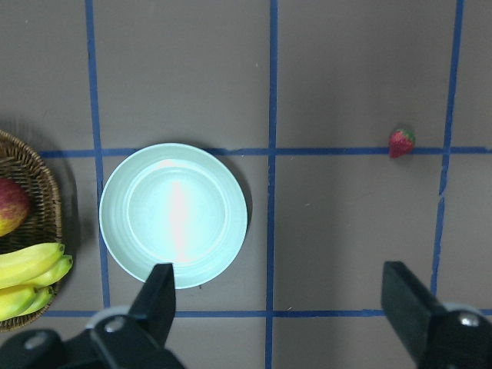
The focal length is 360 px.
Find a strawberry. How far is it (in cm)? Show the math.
Pixel: (402, 140)
Edges: (389, 143), (414, 143)
Size in the image = 414 - 389 = 25 px
Actual size ≈ 3.1 cm
Distance from the camera = focal length × actual size / size in the image = 360 × 3.1 / 25 = 44.6 cm
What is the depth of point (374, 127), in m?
0.482
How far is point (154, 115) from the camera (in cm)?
48.0
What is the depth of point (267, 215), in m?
0.502
